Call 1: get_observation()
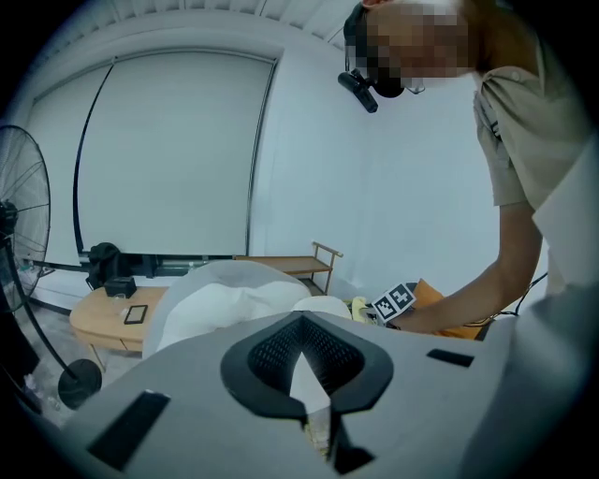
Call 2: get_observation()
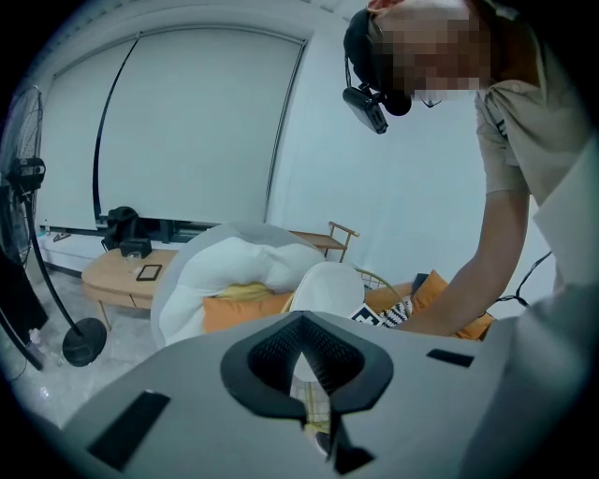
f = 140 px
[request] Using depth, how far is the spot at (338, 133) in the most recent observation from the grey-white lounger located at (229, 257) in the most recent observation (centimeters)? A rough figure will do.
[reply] ~120cm
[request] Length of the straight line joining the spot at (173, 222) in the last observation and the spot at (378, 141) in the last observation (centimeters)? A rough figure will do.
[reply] ~205cm
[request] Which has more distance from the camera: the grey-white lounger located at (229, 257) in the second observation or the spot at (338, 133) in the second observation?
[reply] The spot at (338, 133) in the second observation is deeper.
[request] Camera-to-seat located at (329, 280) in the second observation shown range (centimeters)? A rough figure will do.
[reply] About 46cm from the camera.
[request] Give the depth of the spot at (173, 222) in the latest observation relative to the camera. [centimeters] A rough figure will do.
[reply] It's roughly 102cm from the lens.
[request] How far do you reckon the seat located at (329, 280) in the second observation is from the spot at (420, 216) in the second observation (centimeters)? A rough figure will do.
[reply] Approximately 105cm.
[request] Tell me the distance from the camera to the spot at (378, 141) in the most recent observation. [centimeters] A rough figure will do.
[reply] Estimated at 109cm.
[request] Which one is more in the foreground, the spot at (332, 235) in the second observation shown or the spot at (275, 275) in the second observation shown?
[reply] The nearer one is the spot at (275, 275) in the second observation shown.
